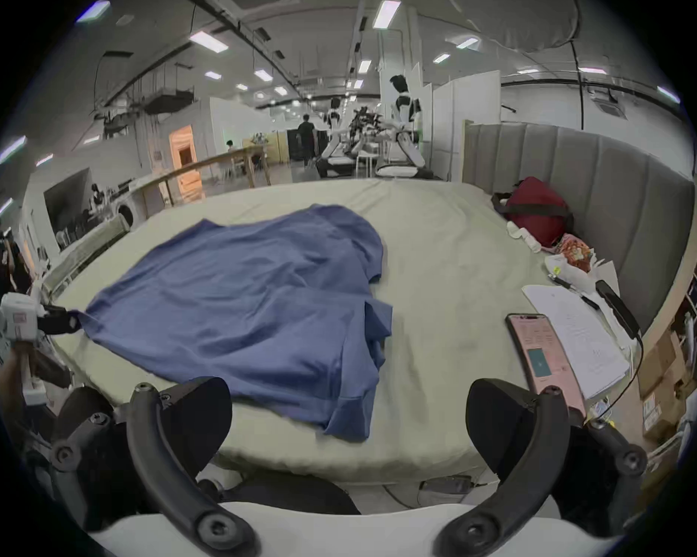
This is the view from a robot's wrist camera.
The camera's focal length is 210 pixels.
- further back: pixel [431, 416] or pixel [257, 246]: Pixel [257, 246].
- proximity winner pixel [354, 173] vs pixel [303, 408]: Pixel [303, 408].
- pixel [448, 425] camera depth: 142mm.
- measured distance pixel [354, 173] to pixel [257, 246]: 3703mm.
